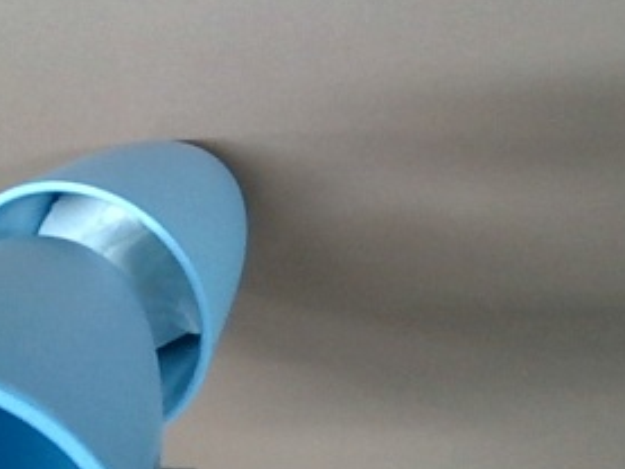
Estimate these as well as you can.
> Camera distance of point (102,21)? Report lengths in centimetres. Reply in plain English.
From the viewpoint of this photo, point (102,21) is 31.5 cm away.
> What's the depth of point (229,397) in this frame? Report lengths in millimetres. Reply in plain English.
In this image, the depth of point (229,397) is roughly 357 mm.
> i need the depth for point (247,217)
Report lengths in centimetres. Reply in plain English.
Along the camera's viewing axis, point (247,217) is 33.1 cm out.
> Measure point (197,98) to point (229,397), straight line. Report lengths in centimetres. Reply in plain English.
Between point (197,98) and point (229,397), the distance is 12.3 cm.
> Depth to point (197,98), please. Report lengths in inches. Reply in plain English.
From the lens, point (197,98) is about 12.6 in away.
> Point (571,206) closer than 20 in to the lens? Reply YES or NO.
YES
